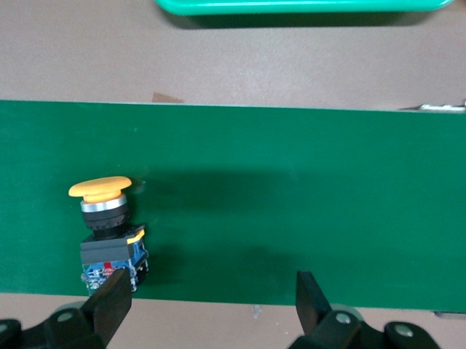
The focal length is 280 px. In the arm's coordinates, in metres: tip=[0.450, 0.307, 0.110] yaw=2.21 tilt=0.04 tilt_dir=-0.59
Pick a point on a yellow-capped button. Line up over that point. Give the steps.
Yellow-capped button: pixel (100, 189)
Going straight down, the gripper lands at: (222, 248)
Offset right in the picture ≈ -0.077 m
Offset up in the picture ≈ 0.049 m
Picture right, in the arm's axes = (cos(yaw), sin(yaw)) = (cos(2.21), sin(2.21)) = (-0.597, 0.803)
Picture up, in the arm's axes = (-sin(yaw), cos(yaw)) = (-0.803, -0.597)
Move = offset right × picture right + offset up × picture up = -0.077 × (-0.597, 0.803) + 0.049 × (-0.803, -0.597) = (0.007, -0.091) m
New position = tip + move = (0.450, 0.307) + (0.007, -0.091) = (0.457, 0.216) m
Length of the move = √(0.007² + (-0.091)²) = 0.091 m
Lined up already (within 0.02 m)? 0.091 ≥ 0.02, so no
